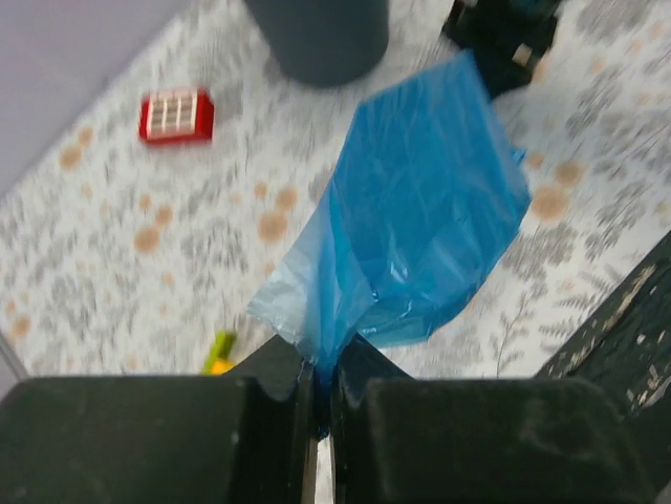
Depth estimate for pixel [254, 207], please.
about 538mm
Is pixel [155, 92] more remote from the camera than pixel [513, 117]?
yes
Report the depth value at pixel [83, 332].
about 555mm
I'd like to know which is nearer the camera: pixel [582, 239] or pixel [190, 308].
pixel [582, 239]
